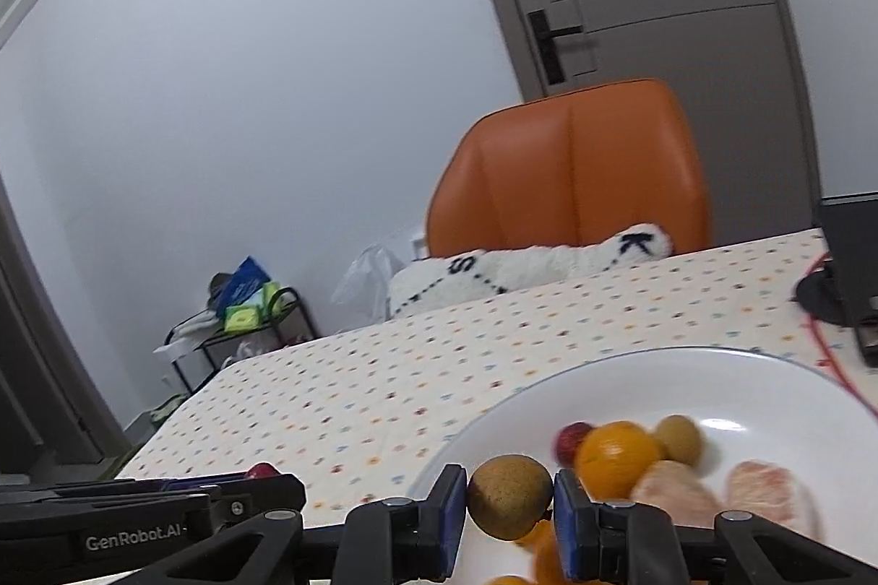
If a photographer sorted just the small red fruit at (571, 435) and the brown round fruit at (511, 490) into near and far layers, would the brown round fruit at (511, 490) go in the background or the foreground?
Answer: The foreground
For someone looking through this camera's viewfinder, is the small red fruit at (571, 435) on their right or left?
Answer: Right
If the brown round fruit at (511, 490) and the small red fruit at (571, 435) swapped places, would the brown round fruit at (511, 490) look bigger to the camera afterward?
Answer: No
